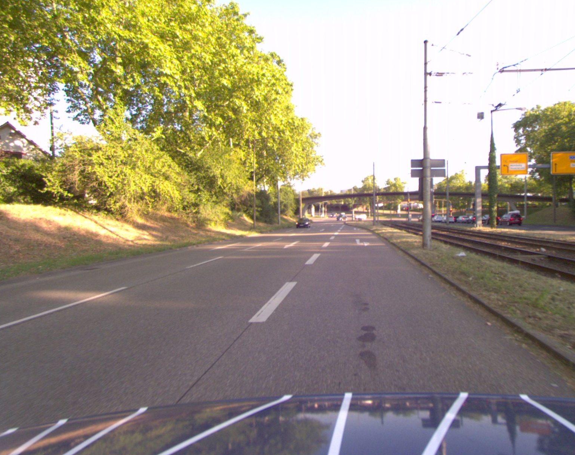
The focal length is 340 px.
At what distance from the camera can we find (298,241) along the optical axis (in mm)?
22330

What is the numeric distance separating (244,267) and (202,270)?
4.38 ft

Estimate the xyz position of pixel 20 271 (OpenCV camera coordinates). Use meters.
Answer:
(-7.87, 1.32, 12.10)

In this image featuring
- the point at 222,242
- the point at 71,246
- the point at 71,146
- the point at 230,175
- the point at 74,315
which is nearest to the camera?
the point at 74,315

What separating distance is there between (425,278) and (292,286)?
3313mm

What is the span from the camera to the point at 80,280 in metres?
11.3

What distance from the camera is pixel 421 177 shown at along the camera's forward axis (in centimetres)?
1266

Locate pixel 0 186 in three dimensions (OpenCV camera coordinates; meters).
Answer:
(-16.19, -2.39, 23.28)

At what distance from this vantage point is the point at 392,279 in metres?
8.35

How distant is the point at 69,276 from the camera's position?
1214cm

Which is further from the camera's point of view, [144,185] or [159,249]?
[144,185]

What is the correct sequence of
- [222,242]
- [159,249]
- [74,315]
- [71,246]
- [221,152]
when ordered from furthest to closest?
[221,152] > [222,242] > [159,249] > [71,246] > [74,315]

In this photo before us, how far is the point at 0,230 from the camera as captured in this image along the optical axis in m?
16.0

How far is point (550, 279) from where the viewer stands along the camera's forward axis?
24.0 ft

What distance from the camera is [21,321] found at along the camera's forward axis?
22.8ft

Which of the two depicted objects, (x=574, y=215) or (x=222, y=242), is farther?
(x=574, y=215)

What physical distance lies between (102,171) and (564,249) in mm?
23426

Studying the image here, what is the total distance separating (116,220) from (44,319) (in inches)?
682

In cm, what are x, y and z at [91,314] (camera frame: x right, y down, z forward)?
(-347, 159, 709)

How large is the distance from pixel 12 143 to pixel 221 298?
3218 cm

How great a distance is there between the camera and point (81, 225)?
20.2 m

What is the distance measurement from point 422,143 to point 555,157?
942 inches

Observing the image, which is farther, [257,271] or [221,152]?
[221,152]
